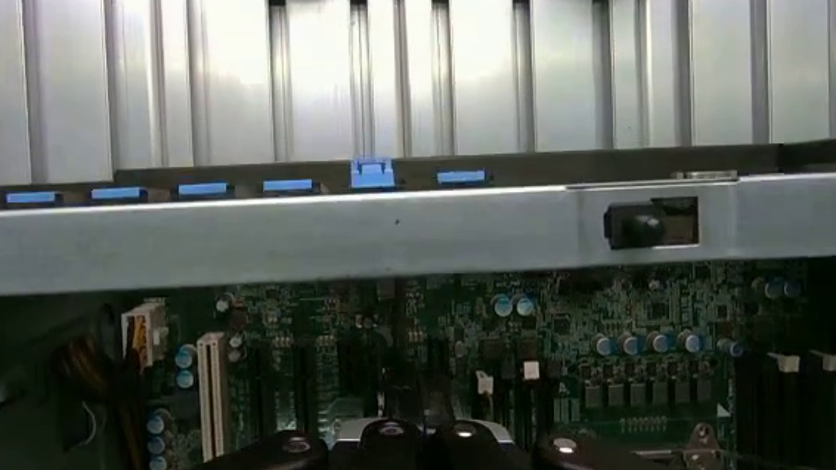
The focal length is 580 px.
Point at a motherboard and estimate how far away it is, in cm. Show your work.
Pixel: (621, 353)
Edge pixels: (149, 386), (774, 347)
Size in pixels = sqrt((774 - 149)^2 + (386 - 347)^2) = 626 px
Actual size: about 28.9 cm
Distance = focal length * actual size / size in pixels = 580 * 28.9 / 626 = 26.8 cm
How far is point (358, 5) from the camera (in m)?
0.283
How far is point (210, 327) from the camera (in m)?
0.264
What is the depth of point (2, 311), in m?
0.178
